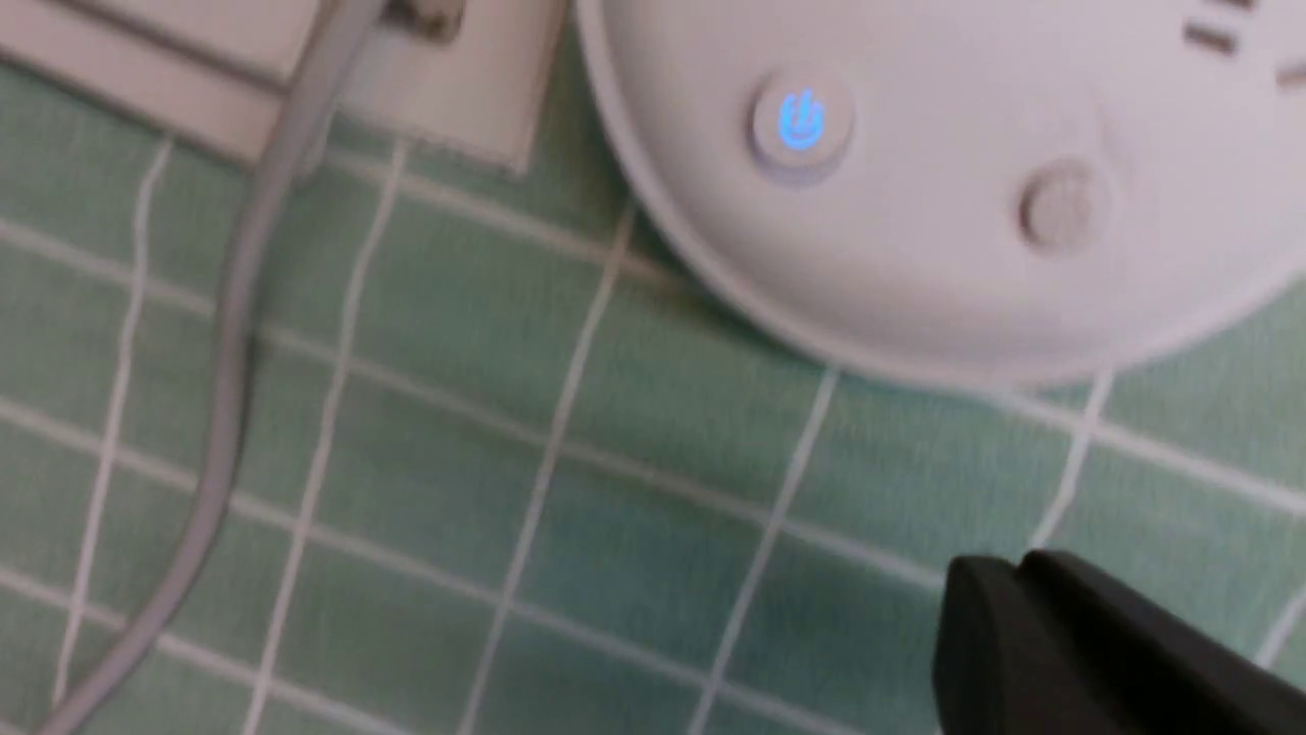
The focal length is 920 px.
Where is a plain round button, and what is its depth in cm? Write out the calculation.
Pixel: (1056, 207)
Endpoints: (1066, 161), (1066, 252)
Apparent size = 252 - 161 = 91 px
Actual size: about 1.4 cm
Distance = focal length * actual size / apparent size = 920 * 1.4 / 91 = 14.2 cm
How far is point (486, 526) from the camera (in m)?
0.196
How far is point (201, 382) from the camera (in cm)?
19.9
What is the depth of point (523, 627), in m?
0.200
